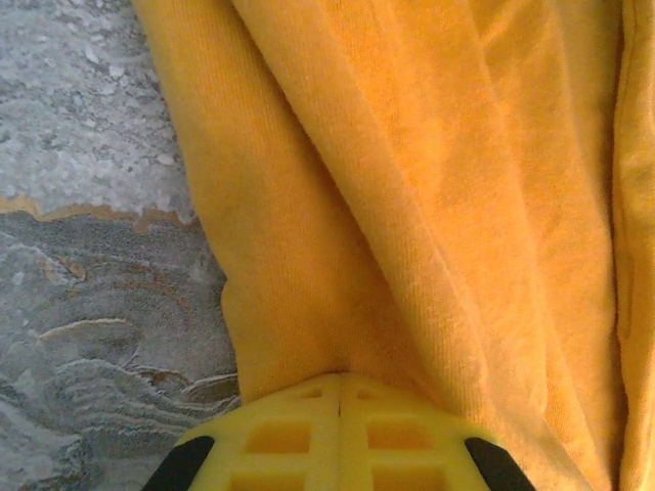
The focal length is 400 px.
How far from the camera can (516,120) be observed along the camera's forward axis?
106 mm

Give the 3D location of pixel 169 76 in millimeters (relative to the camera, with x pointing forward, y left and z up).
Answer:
(73, 30, 31)

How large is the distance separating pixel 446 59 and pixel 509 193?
0.119 ft

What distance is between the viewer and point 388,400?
0.076 metres

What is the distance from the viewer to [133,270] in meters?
0.078

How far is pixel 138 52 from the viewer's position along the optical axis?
76mm

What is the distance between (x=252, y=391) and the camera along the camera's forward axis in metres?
0.082

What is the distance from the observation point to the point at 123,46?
7.5 cm

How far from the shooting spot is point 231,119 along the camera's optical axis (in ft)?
0.243

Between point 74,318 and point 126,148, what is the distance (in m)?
0.033

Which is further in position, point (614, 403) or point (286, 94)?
point (614, 403)

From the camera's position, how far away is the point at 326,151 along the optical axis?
73mm

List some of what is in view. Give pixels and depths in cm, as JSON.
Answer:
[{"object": "desk", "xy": [83, 205], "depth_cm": 7.4}]

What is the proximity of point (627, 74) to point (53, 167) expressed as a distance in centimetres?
14.8

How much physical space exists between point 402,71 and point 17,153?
7.6 cm

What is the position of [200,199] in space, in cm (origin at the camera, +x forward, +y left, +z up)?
(7.9, 2.6, 0.9)

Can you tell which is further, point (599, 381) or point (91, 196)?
point (599, 381)
